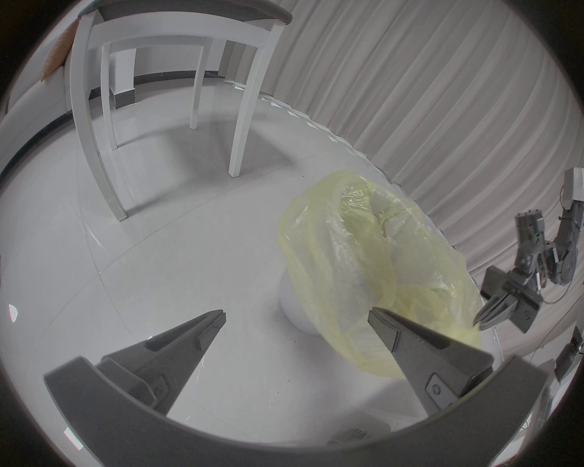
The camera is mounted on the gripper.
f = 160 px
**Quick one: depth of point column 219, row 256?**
12.4 inches

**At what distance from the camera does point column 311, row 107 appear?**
44.0 inches

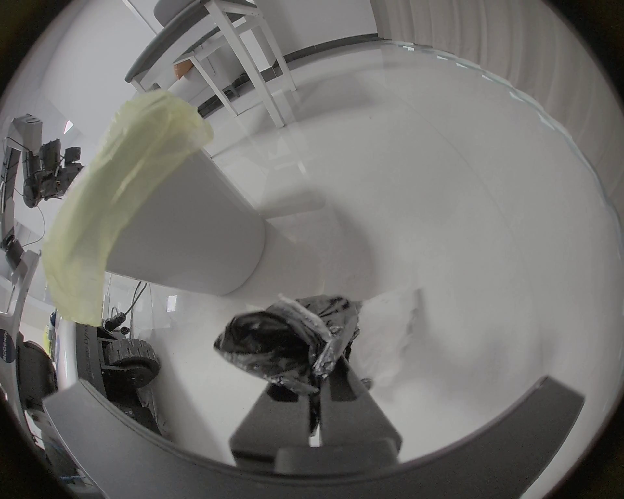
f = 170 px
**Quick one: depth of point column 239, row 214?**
8.8 inches

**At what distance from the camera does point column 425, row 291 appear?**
6.9 inches

